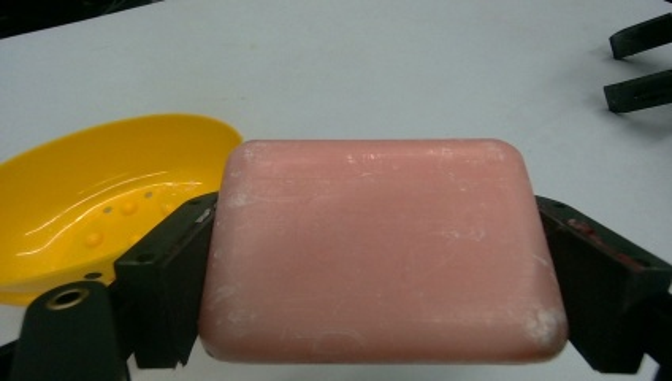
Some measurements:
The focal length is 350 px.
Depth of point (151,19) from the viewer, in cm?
32.6 centimeters.

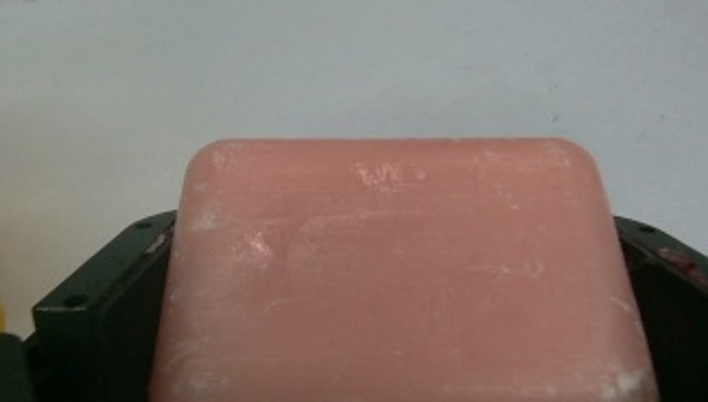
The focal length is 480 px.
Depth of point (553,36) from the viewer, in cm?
15.4 centimeters.

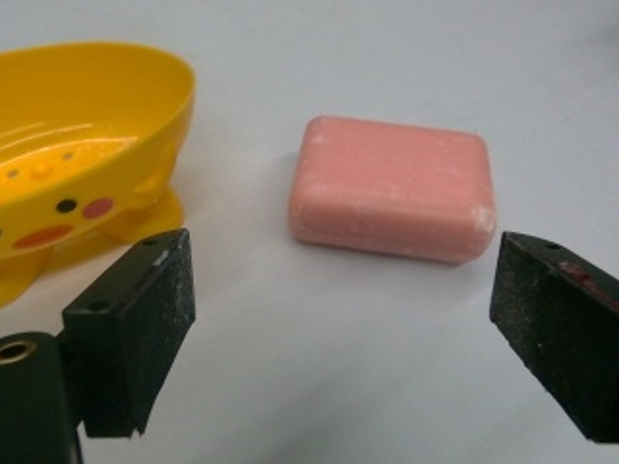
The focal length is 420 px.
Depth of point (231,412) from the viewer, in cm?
13.6 centimeters.

